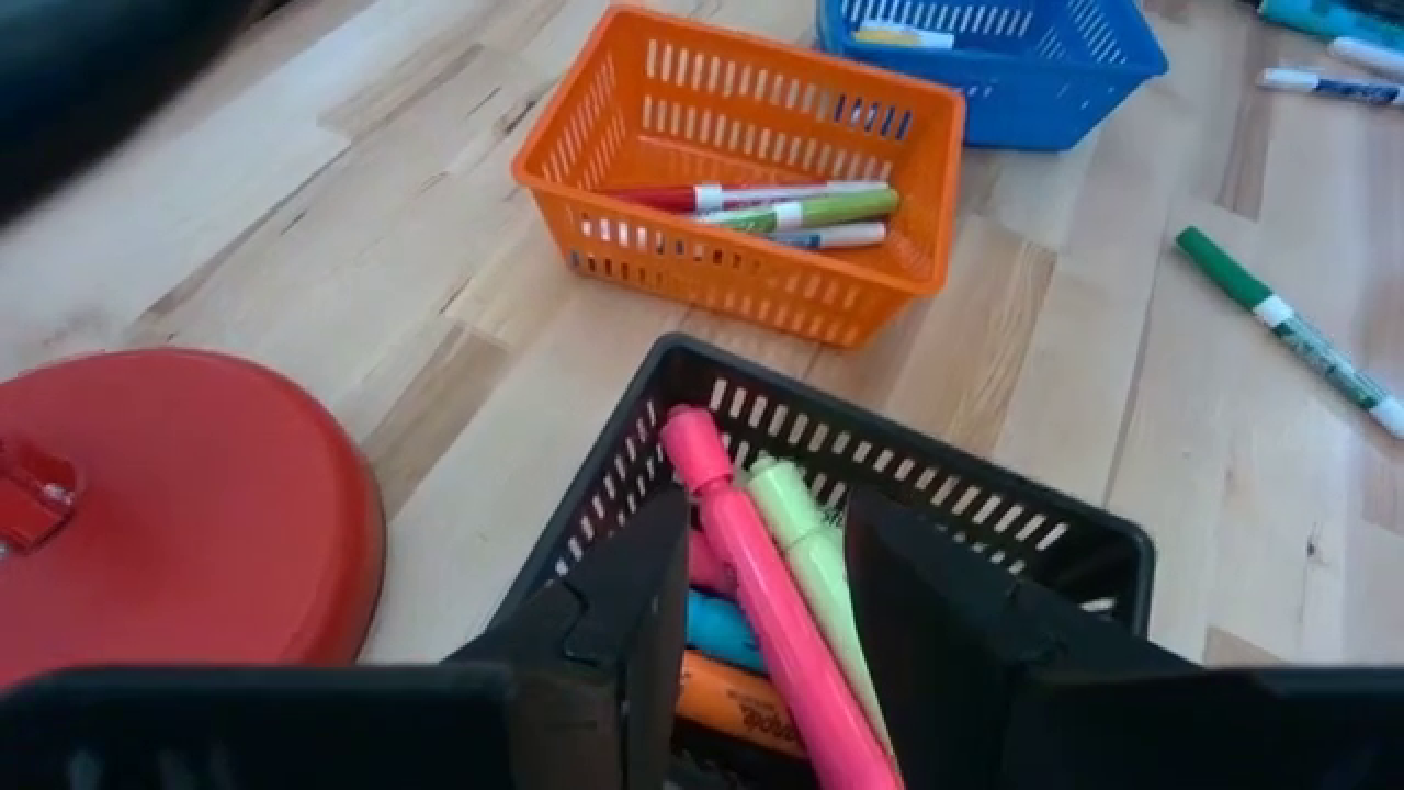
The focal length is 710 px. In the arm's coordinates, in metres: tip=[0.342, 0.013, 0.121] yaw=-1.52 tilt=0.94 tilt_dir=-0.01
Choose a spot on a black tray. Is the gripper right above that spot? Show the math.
Black tray: at (1097, 538)
Going straight down, the gripper lands at: (714, 686)
Error right in the picture ≈ 0.109 m
Error up in the picture ≈ 0.036 m
Picture right, in the arm's axes = (cos(yaw), sin(yaw)) = (cos(-1.52), sin(-1.52)) = (0.051, -0.999)
Picture up, in the arm's axes = (-sin(yaw), cos(yaw)) = (0.999, 0.051)
Move = error right * picture right + error up * picture up = 0.109 * (0.051, -0.999) + 0.036 * (0.999, 0.051) = (0.042, -0.107) m
New position = tip + move = (0.342, 0.013) + (0.042, -0.107) = (0.384, -0.094) m
Length of the move = sqrt(0.042^2 + (-0.107)^2) = 0.115 m
Lined up (within 0.02 m)? 0.115 >= 0.02, so no
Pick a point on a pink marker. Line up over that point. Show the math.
Pink marker: at (755, 593)
Going straight down, the gripper lands at: (714, 686)
Error right in the picture ≈ 0.010 m
Error up in the picture ≈ 0.022 m
Picture right, in the arm's axes = (cos(yaw), sin(yaw)) = (cos(-1.52), sin(-1.52)) = (0.051, -0.999)
Picture up, in the arm's axes = (-sin(yaw), cos(yaw)) = (0.999, 0.051)
Move = error right * picture right + error up * picture up = 0.010 * (0.051, -0.999) + 0.022 * (0.999, 0.051) = (0.022, -0.009) m
New position = tip + move = (0.342, 0.013) + (0.022, -0.009) = (0.364, 0.004) m
Length of the move = sqrt(0.022^2 + (-0.009)^2) = 0.024 m
Lined up to begin with (within 0.02 m)? 0.024 >= 0.02, so no
